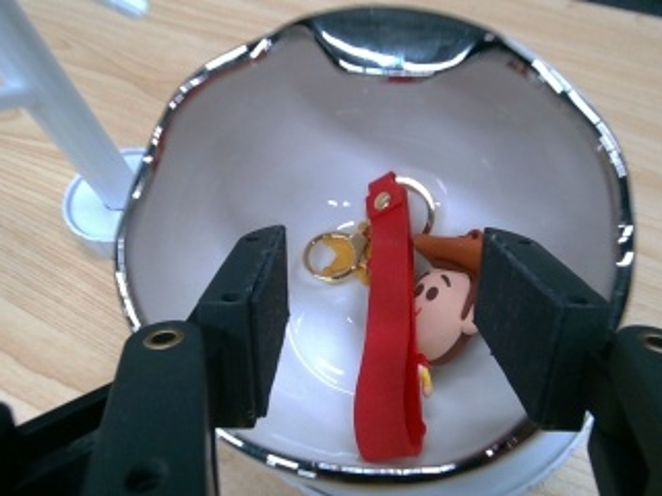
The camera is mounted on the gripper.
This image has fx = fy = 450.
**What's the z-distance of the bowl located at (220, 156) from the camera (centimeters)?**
14.8 centimeters

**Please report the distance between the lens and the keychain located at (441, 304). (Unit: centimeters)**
14.6 centimeters

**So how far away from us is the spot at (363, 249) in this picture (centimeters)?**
18.1 centimeters

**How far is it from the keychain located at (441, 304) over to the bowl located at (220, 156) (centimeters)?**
8.8 centimeters

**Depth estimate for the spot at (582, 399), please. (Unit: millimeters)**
72 millimeters

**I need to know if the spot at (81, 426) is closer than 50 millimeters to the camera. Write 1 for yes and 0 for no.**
0

